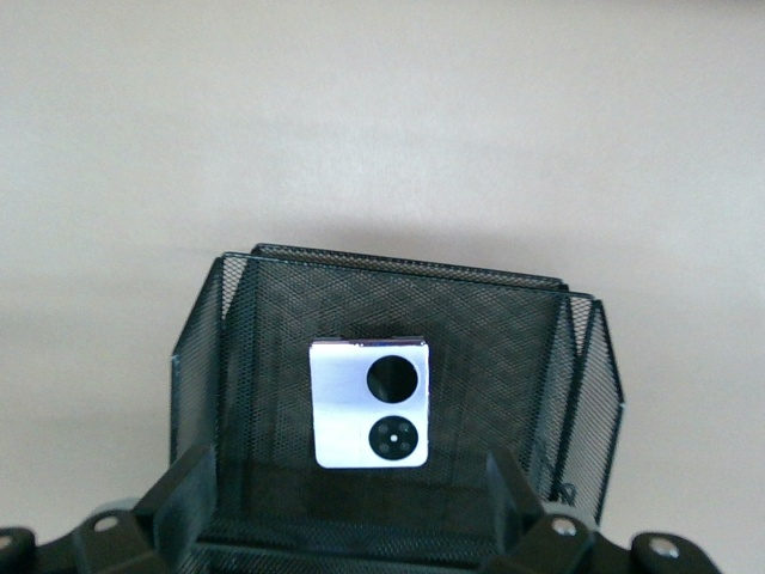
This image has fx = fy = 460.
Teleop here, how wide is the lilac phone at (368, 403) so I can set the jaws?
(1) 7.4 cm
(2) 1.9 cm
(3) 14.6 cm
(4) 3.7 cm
1

